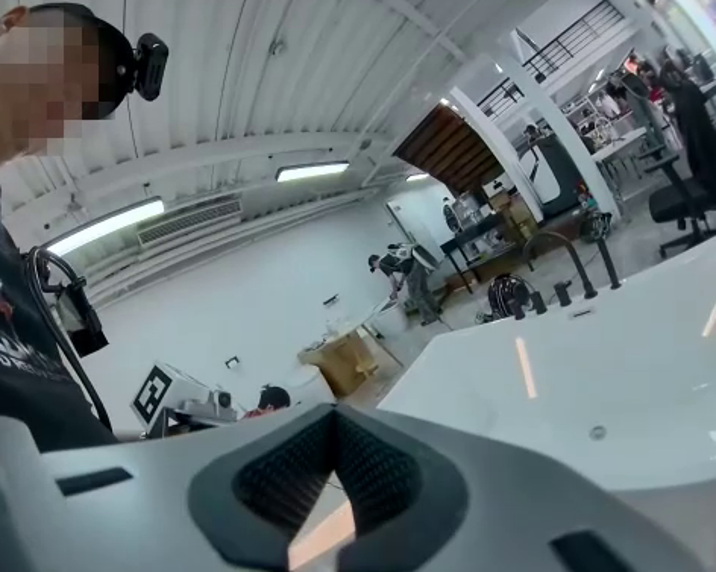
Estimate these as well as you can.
Query: which one is more distant the spot at pixel (355, 386) or the spot at pixel (158, 116)
Answer in a sentence.
Result: The spot at pixel (355, 386) lies farther out.
Query: Of the spot at pixel (496, 430) and the spot at pixel (231, 106), which one is farther from the camera? Answer in a sentence.
Result: The spot at pixel (231, 106), it's more distant.
Query: The spot at pixel (175, 193) vs the spot at pixel (539, 188): is the first one farther from the camera? Reply YES or NO.
Result: NO
